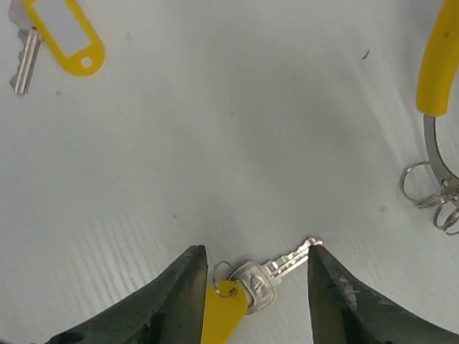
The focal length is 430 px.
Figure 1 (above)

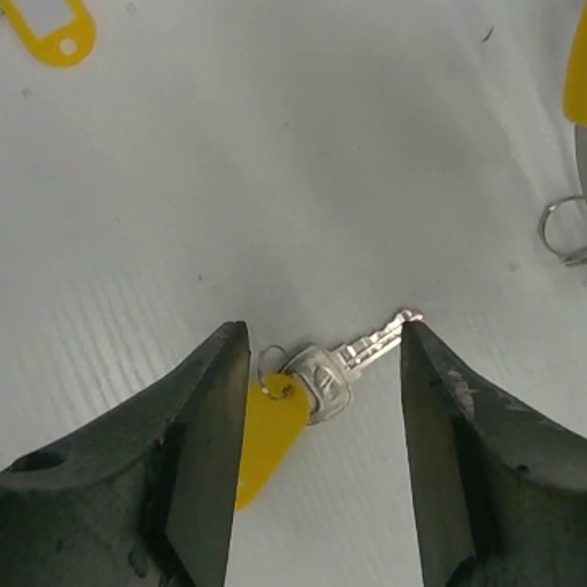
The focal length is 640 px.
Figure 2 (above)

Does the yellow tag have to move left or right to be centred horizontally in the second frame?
right
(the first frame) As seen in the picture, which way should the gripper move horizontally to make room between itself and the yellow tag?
right
